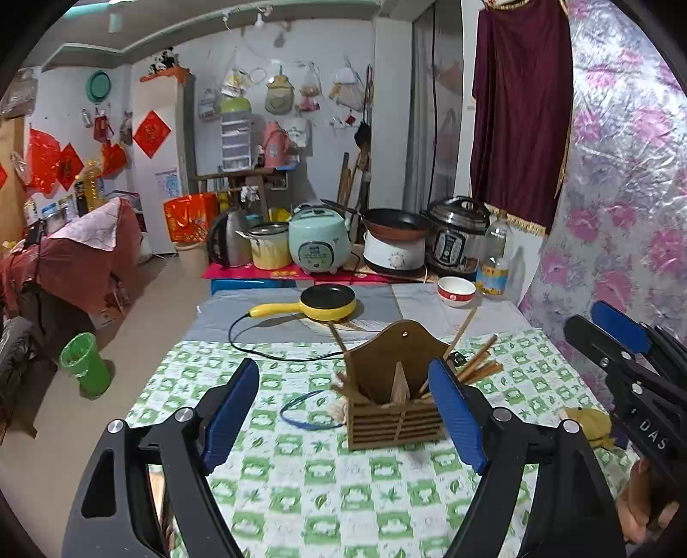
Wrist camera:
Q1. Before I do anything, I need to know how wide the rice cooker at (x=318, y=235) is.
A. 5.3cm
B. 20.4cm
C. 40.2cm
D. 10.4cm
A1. B. 20.4cm

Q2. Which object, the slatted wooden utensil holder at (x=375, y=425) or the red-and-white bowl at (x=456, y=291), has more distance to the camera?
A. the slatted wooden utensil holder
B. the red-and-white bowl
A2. B. the red-and-white bowl

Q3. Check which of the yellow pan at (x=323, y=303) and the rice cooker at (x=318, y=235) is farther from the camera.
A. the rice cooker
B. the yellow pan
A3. A. the rice cooker

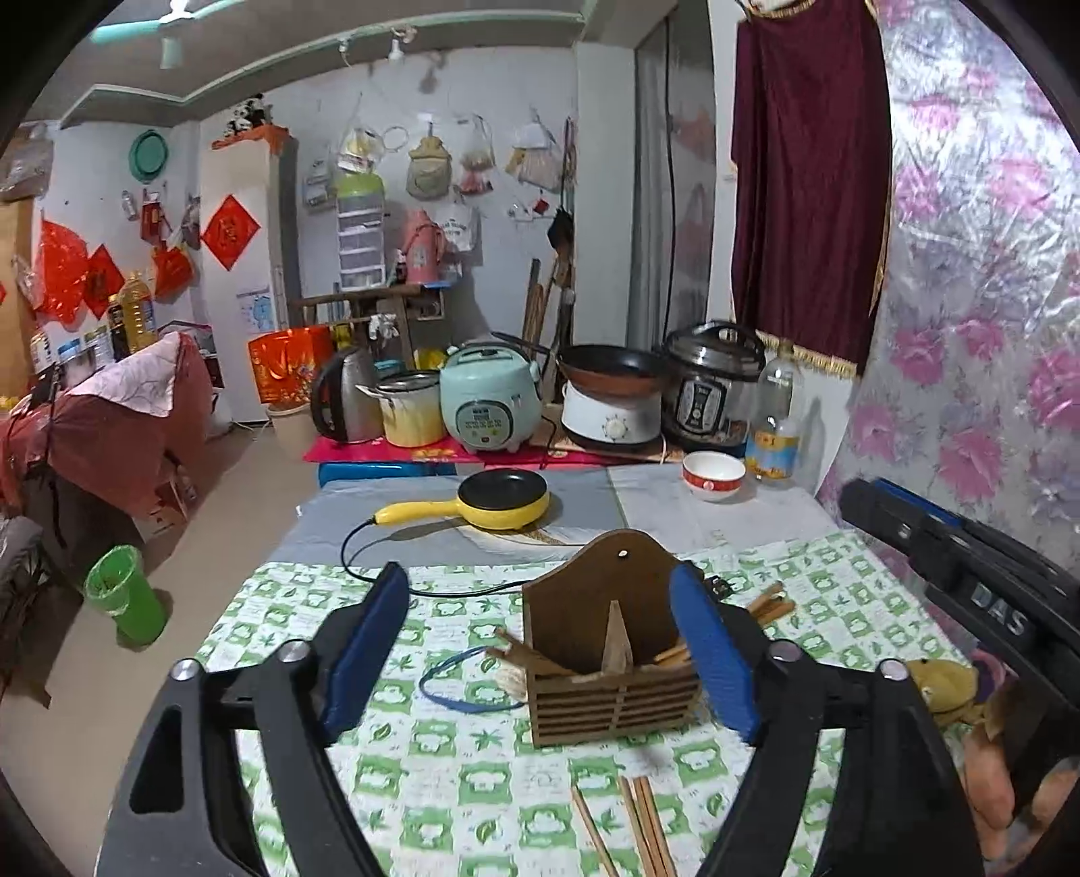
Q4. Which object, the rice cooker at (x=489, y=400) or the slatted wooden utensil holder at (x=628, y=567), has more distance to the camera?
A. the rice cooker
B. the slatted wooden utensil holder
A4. A. the rice cooker

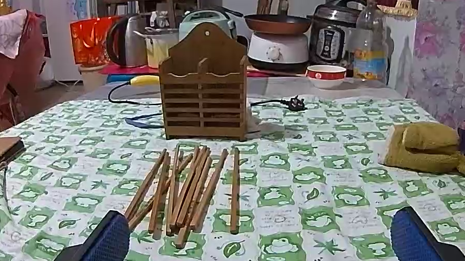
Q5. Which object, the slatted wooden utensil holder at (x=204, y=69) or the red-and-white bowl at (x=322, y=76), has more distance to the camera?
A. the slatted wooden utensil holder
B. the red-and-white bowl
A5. B. the red-and-white bowl

